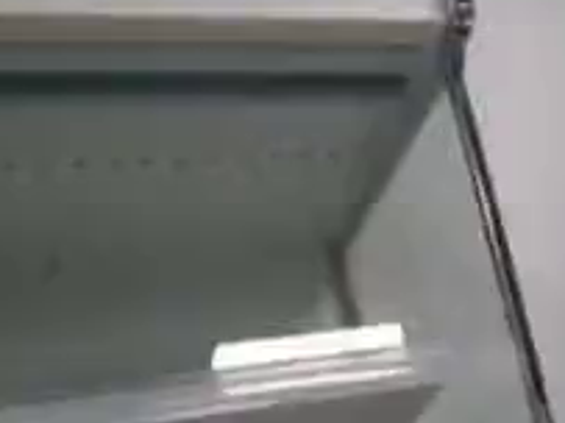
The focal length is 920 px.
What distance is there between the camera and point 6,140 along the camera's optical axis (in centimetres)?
118.2

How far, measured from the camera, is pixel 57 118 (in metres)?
1.155

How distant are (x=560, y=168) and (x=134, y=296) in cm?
96.8

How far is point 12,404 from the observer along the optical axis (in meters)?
1.004

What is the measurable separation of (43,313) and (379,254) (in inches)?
20.13

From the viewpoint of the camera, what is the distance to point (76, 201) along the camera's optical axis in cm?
132.8

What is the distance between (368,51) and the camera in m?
1.115

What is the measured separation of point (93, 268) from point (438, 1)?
2.286 feet

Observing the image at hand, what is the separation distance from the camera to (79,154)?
1.229 meters

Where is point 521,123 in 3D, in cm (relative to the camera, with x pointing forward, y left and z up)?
(195.9, -51.6, 18.8)

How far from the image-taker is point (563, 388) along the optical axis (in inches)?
67.02

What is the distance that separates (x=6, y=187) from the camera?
4.171ft

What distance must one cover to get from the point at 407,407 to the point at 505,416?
0.650 feet

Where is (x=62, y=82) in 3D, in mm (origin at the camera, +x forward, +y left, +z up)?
(1112, 242, 141)

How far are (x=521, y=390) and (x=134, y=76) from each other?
0.563m

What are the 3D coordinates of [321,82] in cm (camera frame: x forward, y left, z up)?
(115.5, -5.2, 15.5)

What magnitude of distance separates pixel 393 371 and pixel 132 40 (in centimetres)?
46.9

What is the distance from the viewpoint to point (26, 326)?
1.420 meters
